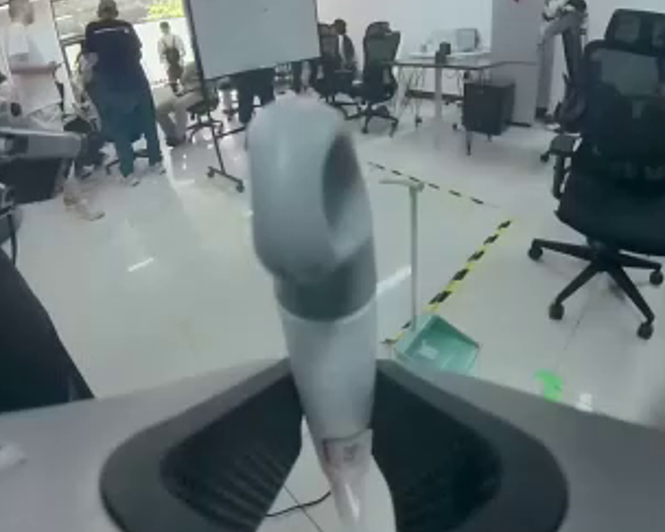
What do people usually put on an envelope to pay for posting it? A postage stamp
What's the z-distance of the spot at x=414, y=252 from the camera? 0.99 m
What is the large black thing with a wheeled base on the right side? An office chair
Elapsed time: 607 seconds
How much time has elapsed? 607 seconds
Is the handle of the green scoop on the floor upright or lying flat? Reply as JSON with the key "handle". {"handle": "upright"}
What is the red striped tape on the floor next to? The striped tape is yellow and black, not red.
